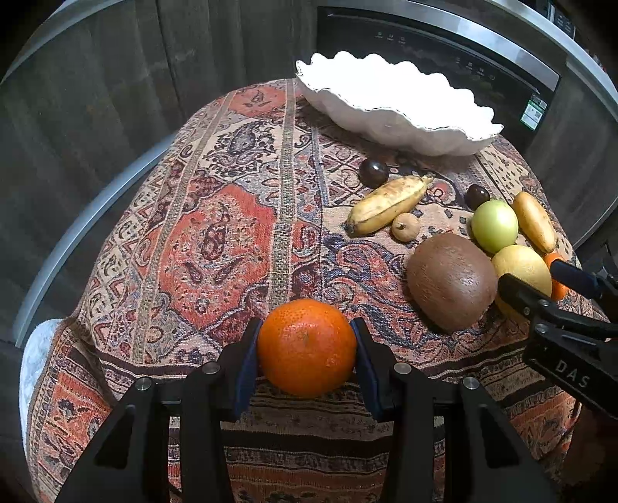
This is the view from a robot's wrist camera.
Point 140,104 lies at roughly 0.26 m from the camera.
Out of point 115,235 and point 316,417, the one further from the camera is point 115,235.
From the lens, point 379,120 is about 0.18 m away.
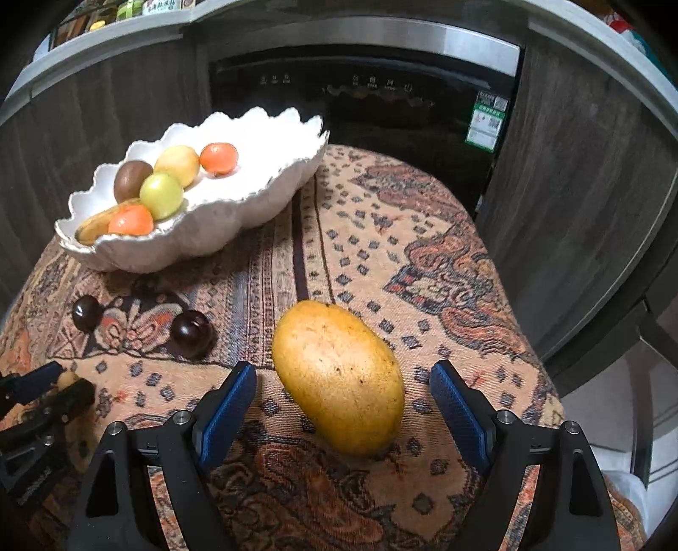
Point 193,170 lies at roughly 0.23 m from the camera.
Out of point 337,288 and point 180,160, the one further from the camera is point 180,160.
From the lens, point 406,146 is about 0.35 m away.
